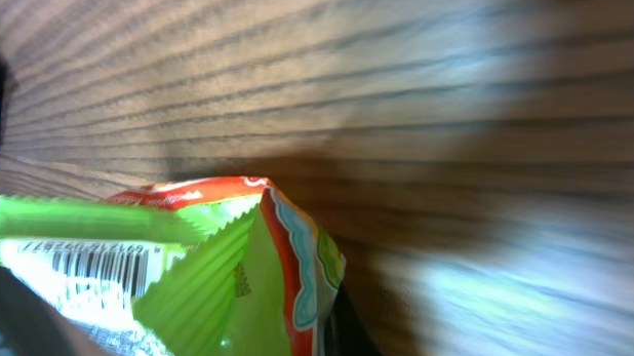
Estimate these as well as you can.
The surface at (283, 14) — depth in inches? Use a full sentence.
The camera sees the surface at (283, 14) at a depth of 3.2 in.
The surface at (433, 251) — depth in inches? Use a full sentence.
The camera sees the surface at (433, 251) at a depth of 3.6 in.
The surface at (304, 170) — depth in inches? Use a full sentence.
The camera sees the surface at (304, 170) at a depth of 3.9 in.
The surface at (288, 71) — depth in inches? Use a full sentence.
The camera sees the surface at (288, 71) at a depth of 3.4 in.
